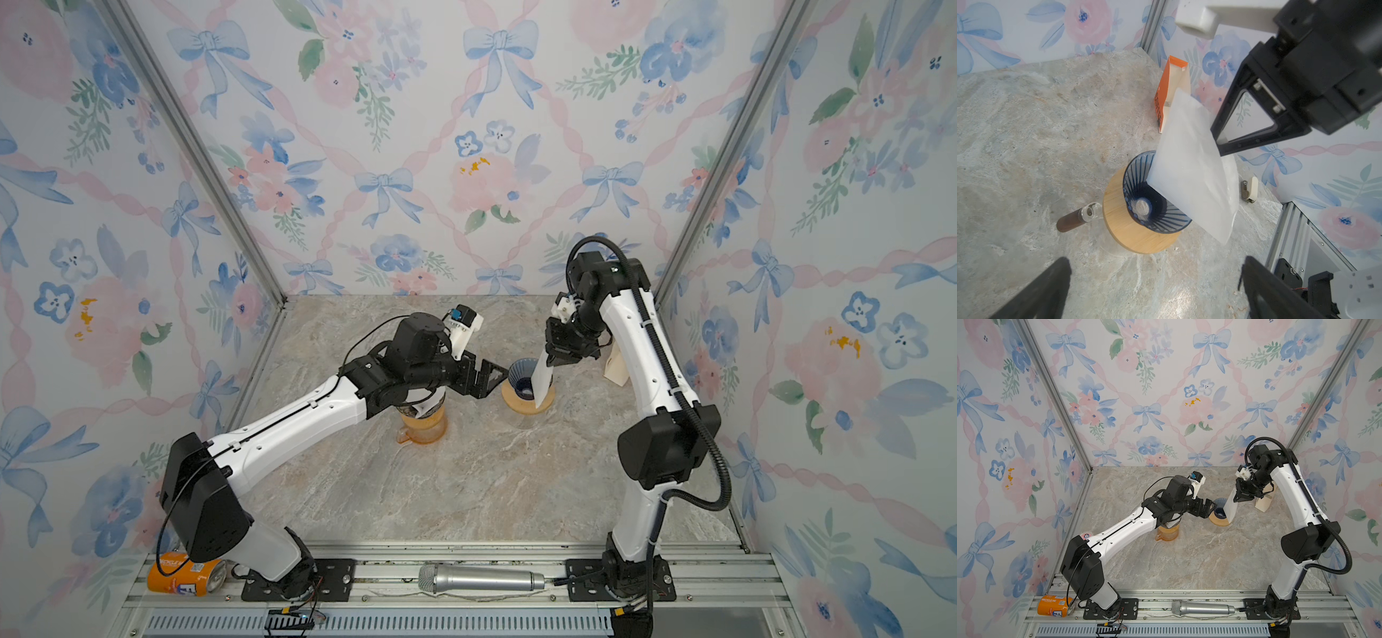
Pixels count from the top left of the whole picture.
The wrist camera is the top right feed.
- What's the horizontal offset of the dark handle near (1071, 222) from the tool tip in this view? Reply in plain English.
- Just about 11.7 centimetres to the left.
- What's the horizontal offset of the dripper near (1148, 204) from the tool tip in this view? Reply in plain English.
- Just about 1.0 centimetres to the left.
- Along the gripper's pointing direction, how far is the fingertip plane from the dripper near (1148, 204)? Reply in plain English.
- It's 15.9 centimetres.
- distance from camera to the dark handle near (1071, 222)? Reply in plain English.
- Maybe 24.8 centimetres.
